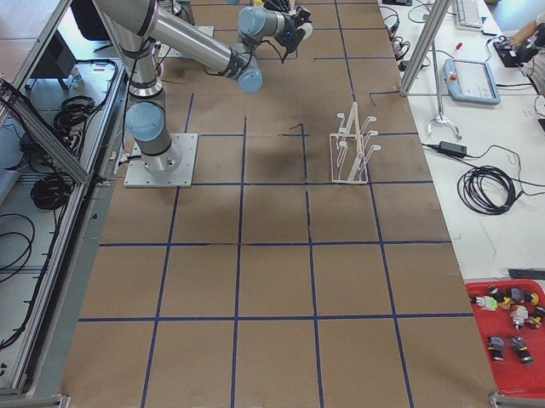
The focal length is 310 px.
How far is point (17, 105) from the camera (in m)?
1.442
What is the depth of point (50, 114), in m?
2.266
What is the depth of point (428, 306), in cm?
95.3
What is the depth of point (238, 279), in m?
1.004
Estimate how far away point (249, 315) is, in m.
0.950
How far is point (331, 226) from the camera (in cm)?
109.1
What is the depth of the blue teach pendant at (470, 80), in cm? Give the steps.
Endpoints: (445, 78), (496, 83)
True size ~ 23.9 cm
Size in the image = sqrt((496 - 445)**2 + (83 - 78)**2) = 51 px
Distance from the camera = focal length * true size / size in the image = 310 * 23.9 / 51 = 145.3 cm
